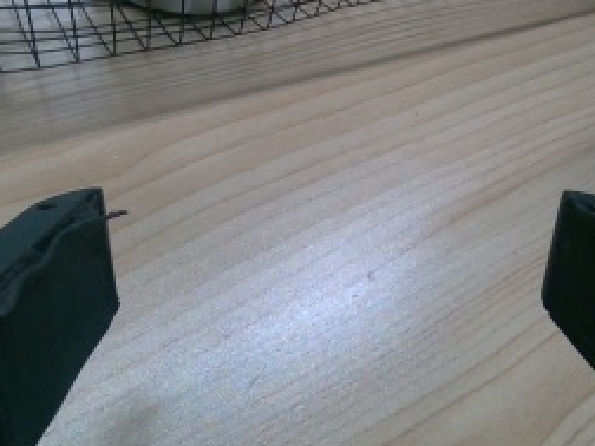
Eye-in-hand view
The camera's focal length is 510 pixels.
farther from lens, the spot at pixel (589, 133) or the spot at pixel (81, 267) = spot at pixel (589, 133)
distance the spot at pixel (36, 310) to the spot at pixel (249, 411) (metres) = 0.07
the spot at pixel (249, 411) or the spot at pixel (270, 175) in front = spot at pixel (249, 411)
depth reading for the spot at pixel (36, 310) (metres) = 0.07
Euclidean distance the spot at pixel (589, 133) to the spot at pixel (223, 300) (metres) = 0.18
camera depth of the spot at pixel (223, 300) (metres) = 0.15
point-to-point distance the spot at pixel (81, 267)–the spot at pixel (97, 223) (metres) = 0.01
